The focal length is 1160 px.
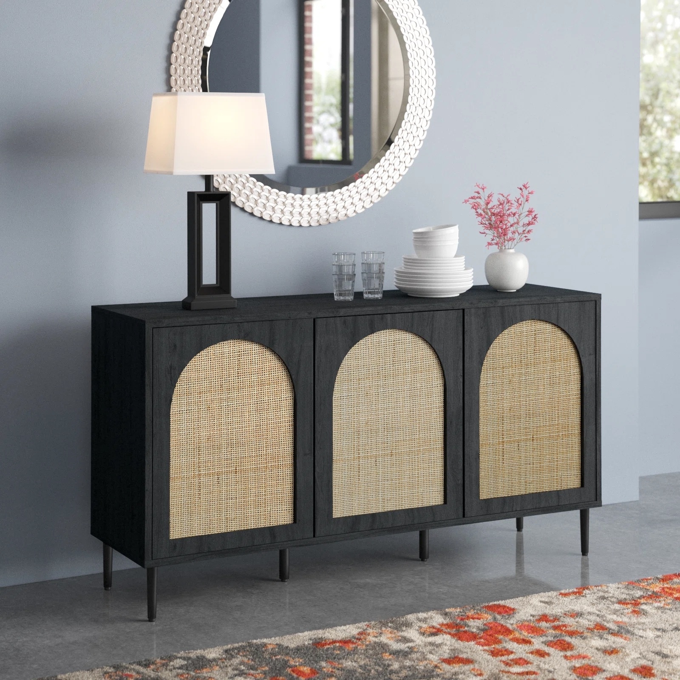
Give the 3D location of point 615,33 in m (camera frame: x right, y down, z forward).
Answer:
(1.02, -1.13, 4.26)

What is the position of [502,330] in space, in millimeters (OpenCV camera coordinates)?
(491, -28, 3492)

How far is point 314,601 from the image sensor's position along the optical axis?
3277 millimetres

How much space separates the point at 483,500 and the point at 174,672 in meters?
1.20

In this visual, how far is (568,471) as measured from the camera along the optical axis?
12.0 feet

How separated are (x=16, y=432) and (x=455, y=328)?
1.33m

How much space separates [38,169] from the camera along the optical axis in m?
3.33

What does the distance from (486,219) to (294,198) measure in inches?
24.9

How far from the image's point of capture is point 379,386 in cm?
336

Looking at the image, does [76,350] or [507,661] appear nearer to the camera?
[507,661]

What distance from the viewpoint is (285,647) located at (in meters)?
2.88

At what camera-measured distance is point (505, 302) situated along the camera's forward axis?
3473mm

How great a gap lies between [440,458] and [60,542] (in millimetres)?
1172

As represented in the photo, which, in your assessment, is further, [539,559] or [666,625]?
[539,559]

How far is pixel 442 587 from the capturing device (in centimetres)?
339

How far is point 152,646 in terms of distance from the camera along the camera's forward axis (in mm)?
2920

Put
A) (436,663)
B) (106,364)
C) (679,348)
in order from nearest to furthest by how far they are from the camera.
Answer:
(436,663) < (106,364) < (679,348)

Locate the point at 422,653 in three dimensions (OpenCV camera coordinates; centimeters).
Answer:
(20, 77, 283)

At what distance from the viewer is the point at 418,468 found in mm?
3441

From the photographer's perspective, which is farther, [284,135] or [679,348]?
[679,348]

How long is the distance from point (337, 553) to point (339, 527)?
0.42m

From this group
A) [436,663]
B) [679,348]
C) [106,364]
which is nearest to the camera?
[436,663]

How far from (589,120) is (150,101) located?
1.67m
